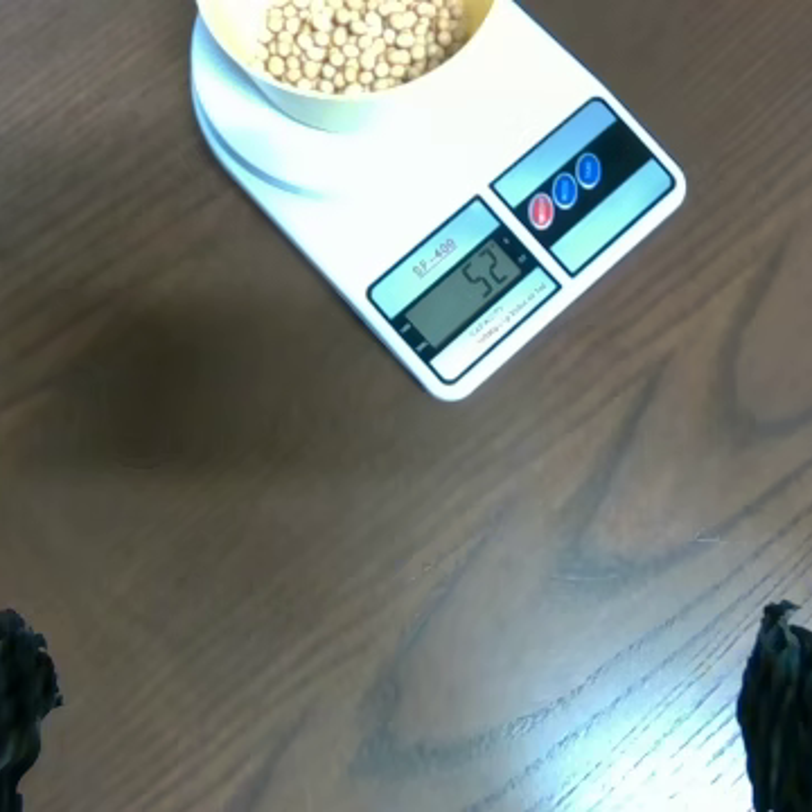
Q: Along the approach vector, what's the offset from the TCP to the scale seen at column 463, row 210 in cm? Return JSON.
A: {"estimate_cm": 25.6}
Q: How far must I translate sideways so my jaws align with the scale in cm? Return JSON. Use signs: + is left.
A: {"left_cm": -2.8}
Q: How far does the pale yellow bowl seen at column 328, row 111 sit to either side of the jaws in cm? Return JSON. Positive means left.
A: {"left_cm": 2.7}
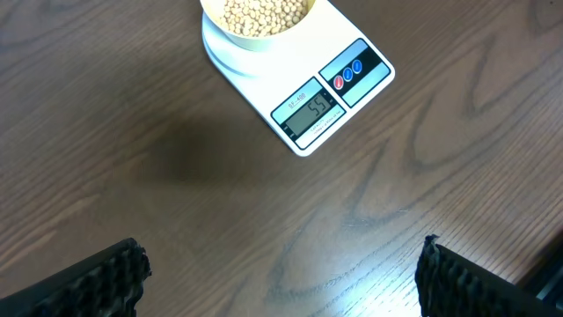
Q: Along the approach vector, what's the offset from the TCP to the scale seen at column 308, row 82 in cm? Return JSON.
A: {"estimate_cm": 25.6}
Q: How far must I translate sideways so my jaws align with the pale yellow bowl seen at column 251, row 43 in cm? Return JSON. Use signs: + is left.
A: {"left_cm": 3.2}
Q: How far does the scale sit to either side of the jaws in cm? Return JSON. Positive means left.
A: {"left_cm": -2.8}
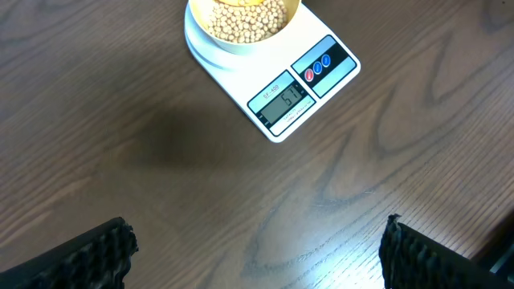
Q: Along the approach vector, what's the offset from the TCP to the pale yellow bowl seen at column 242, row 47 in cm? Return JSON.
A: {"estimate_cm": 23.3}
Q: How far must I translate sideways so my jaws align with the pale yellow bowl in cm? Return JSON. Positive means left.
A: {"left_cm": 1.8}
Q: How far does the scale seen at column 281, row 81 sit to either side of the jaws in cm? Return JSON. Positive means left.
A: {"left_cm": -2.8}
